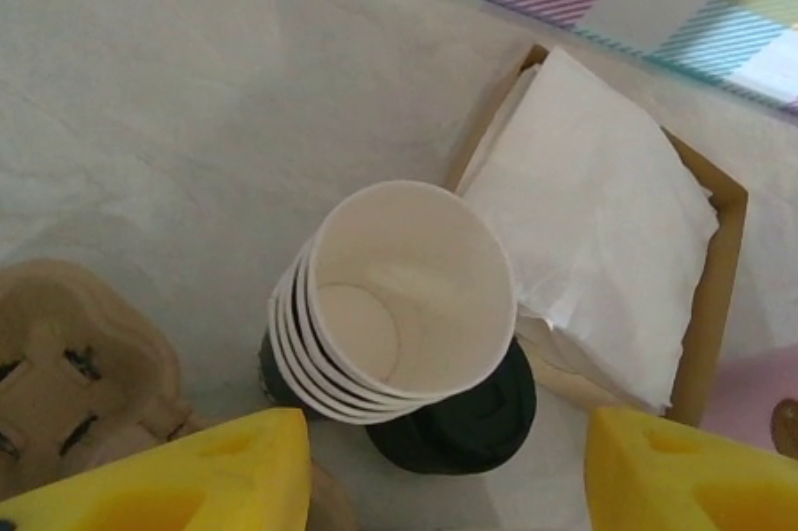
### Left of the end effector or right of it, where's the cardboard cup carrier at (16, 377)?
I'm going with left.

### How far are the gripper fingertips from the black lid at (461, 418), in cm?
About 29.4 centimeters from the black lid at (461, 418).

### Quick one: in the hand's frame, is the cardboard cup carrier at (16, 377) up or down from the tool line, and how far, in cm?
Move the gripper 15.5 centimeters down.

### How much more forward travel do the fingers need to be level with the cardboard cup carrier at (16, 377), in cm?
That'd be 18.8 centimeters.

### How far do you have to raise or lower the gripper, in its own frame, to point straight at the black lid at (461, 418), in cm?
You'd move 20.3 centimeters down.

